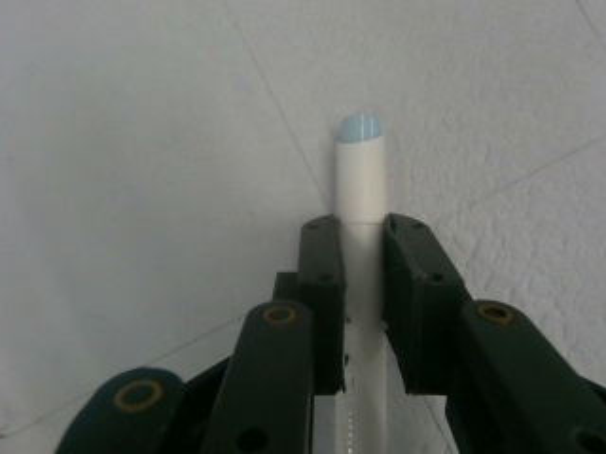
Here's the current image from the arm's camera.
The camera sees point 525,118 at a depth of 11.3 cm.
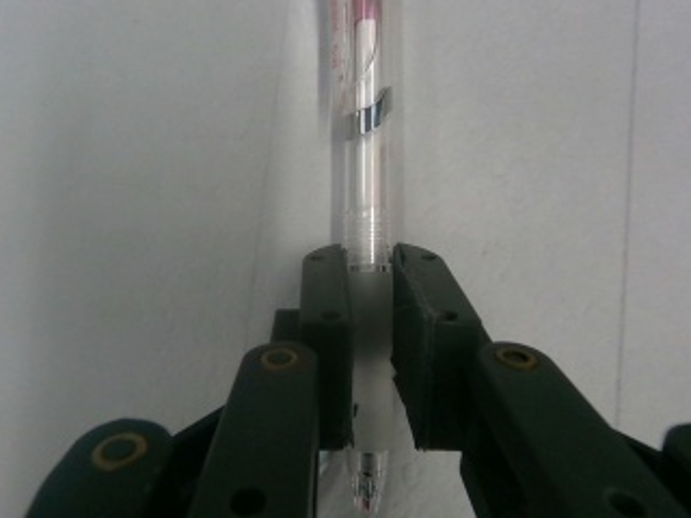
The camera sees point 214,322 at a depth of 10.9 cm.
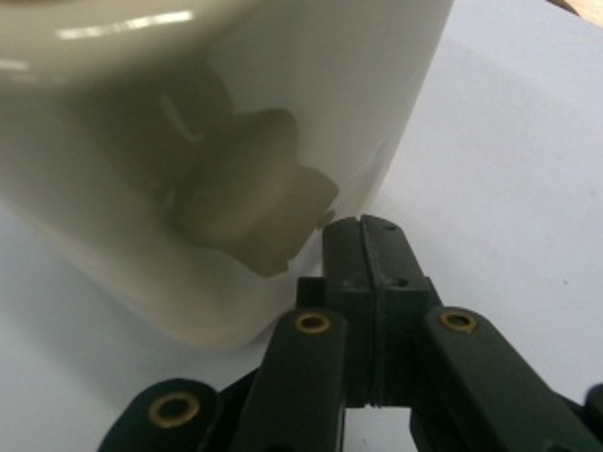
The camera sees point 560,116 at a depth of 16.6 cm.
